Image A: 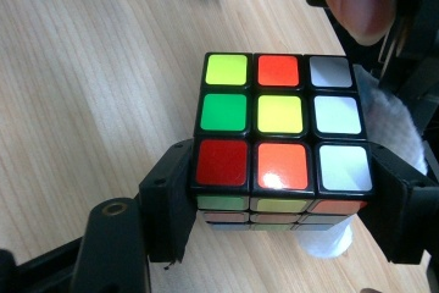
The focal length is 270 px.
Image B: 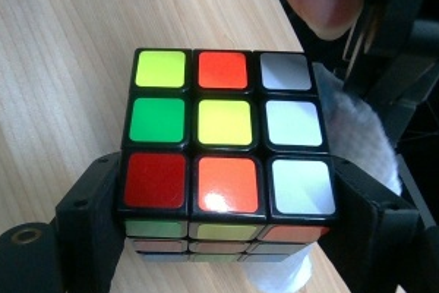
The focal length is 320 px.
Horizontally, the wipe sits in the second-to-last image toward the right.
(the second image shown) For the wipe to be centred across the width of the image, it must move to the left.
